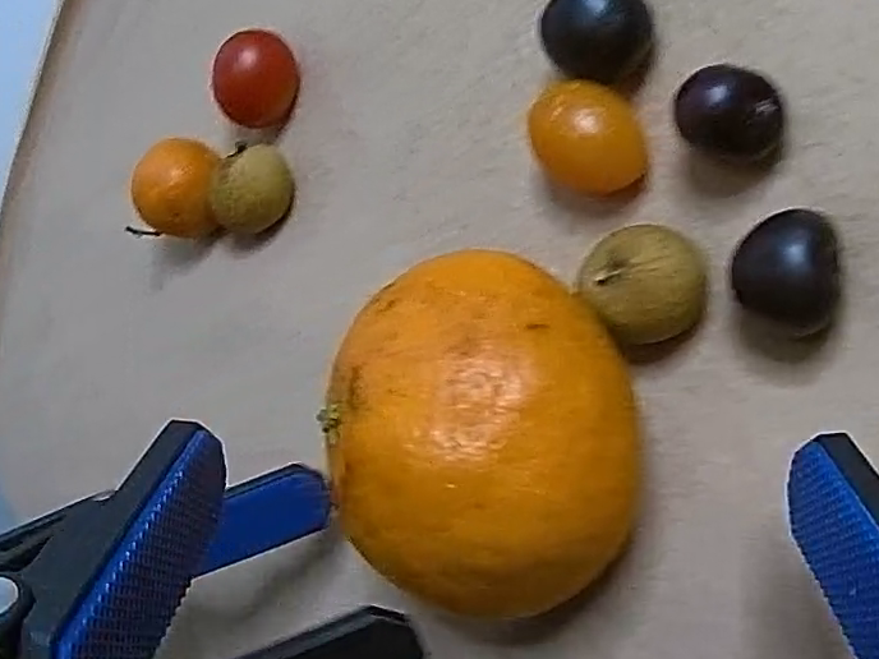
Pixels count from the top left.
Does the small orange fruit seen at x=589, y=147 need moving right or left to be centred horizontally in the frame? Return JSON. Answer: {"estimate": "left"}
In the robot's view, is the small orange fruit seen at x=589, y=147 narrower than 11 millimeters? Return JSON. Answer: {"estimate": false}
